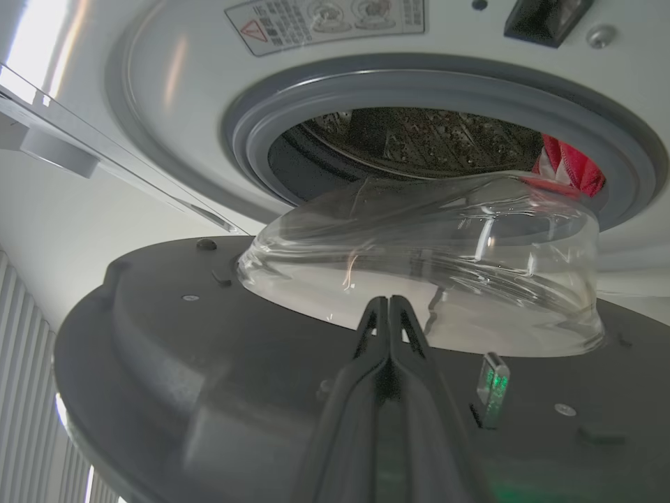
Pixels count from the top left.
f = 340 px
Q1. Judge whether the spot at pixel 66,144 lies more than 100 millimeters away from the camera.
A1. Yes.

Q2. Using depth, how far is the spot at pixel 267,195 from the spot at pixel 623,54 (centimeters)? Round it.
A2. Roughly 29 centimeters.

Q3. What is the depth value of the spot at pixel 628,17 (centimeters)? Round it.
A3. Roughly 8 centimeters.

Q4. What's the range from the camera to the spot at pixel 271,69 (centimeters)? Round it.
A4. Roughly 15 centimeters.

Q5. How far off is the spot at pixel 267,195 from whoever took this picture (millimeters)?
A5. Roughly 340 millimeters.

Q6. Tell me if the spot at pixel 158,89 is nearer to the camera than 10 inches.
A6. Yes.

